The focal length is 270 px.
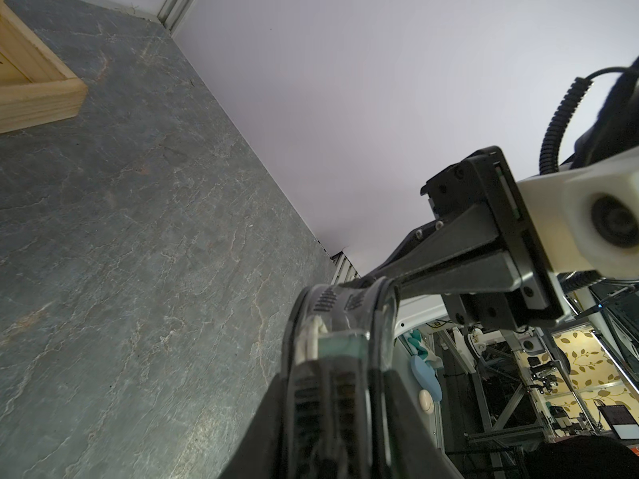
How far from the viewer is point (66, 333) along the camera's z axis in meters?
0.28

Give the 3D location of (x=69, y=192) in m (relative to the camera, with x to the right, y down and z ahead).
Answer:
(-0.305, -0.054, 0.339)

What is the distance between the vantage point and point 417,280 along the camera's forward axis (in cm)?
13.3

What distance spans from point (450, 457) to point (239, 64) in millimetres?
3411

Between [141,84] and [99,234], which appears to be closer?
[99,234]

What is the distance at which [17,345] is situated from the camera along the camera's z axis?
25.5cm

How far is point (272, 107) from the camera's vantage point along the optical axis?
0.68 metres

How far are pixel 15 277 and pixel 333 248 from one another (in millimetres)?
633

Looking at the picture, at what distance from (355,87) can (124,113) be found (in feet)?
1.51

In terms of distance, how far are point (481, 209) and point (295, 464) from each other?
4.42 inches

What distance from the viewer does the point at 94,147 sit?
38.7 centimetres

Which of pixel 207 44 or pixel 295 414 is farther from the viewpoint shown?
pixel 207 44

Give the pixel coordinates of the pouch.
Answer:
(340, 307)

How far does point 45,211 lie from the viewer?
31.3cm

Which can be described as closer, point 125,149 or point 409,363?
point 125,149

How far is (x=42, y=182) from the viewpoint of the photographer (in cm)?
32.3

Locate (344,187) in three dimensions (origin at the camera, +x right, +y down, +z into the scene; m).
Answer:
(0.071, -0.131, 0.723)

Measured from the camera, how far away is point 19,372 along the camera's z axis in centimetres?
24.9
